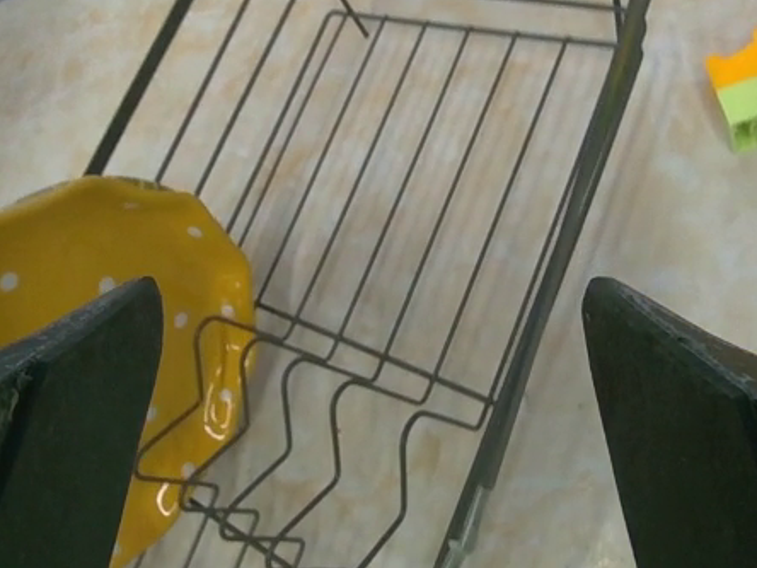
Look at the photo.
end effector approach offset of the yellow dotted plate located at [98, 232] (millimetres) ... 105
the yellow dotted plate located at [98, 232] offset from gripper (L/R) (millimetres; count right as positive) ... -119
